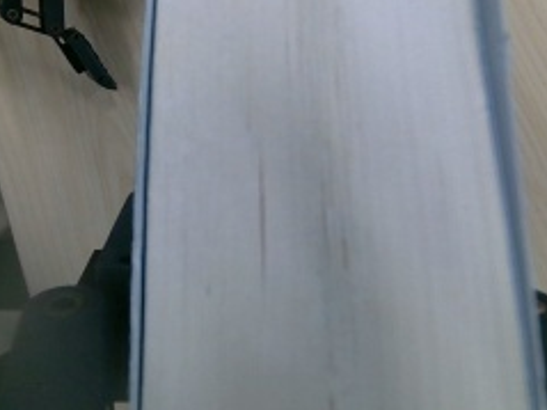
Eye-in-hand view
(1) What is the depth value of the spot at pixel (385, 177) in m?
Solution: 0.066m
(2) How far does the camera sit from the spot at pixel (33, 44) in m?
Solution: 0.300m
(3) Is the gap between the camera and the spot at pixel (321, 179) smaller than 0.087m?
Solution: Yes
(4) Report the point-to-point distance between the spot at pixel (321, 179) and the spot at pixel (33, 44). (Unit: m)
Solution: 0.301m
